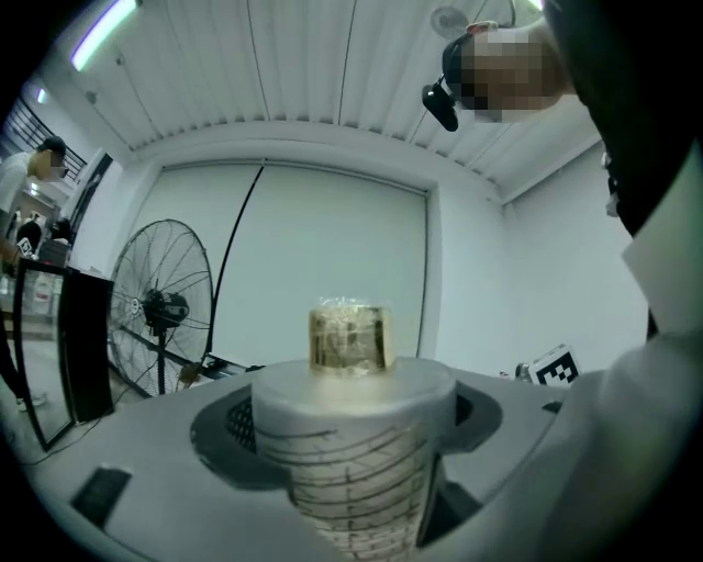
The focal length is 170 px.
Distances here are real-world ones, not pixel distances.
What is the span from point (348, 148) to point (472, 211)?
4.715ft

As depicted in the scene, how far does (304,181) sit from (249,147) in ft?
2.557

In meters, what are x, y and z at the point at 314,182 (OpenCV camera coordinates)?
(-0.371, -1.008, 1.516)

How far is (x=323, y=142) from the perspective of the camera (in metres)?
1.335

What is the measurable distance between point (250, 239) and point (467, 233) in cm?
202.8

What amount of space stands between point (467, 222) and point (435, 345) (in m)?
1.234

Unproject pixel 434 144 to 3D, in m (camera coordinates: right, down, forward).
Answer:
(0.867, -1.437, 1.324)

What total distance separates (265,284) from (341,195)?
42.90 inches

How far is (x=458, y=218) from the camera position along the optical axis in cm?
140.0

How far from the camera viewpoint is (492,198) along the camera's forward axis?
59.79 inches

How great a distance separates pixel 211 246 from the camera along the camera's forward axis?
128.1 centimetres

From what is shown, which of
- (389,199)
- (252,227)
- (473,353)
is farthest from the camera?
(389,199)

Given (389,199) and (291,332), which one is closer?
(291,332)

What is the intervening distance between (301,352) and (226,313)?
72.2 cm

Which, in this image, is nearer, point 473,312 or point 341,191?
point 473,312

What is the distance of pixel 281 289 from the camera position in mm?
1287

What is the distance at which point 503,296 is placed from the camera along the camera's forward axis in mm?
1296

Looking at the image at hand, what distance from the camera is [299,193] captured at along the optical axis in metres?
1.471

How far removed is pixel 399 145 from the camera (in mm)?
1399

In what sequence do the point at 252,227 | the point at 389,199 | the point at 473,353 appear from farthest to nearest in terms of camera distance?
1. the point at 389,199
2. the point at 252,227
3. the point at 473,353

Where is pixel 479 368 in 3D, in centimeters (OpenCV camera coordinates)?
(109.7, 74.4, 111.2)

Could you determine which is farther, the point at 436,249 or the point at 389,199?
the point at 389,199

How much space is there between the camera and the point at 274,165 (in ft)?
4.955
